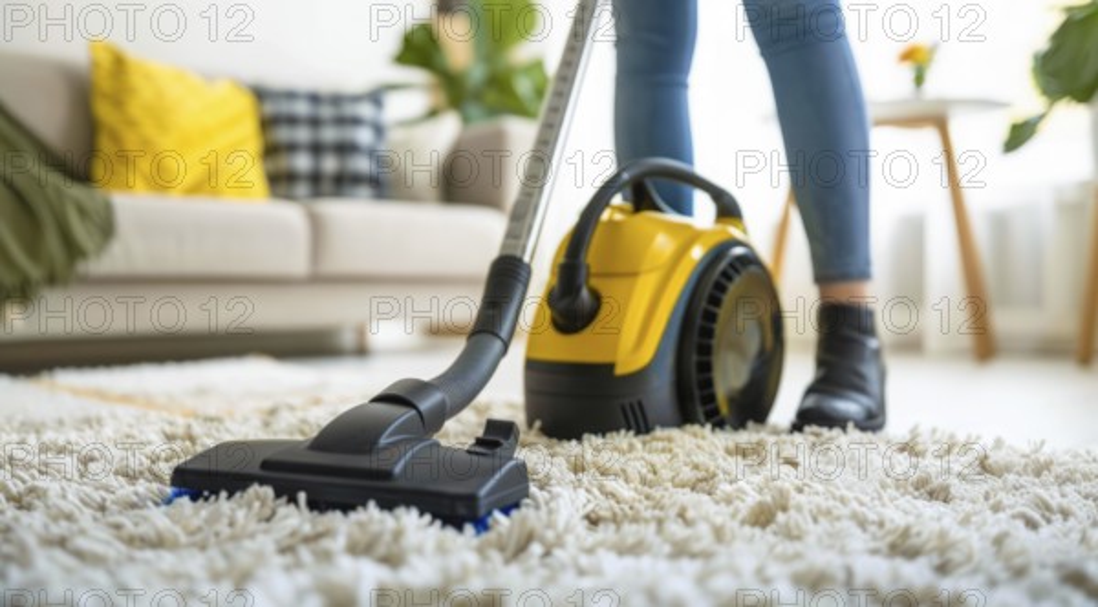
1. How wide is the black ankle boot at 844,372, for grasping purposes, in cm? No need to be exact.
10 cm
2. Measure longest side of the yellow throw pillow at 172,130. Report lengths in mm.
485 mm
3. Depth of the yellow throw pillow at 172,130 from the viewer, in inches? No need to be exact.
154 in
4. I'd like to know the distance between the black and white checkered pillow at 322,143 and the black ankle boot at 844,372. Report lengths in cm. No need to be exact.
221 cm
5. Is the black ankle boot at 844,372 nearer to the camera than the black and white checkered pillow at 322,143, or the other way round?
the black ankle boot
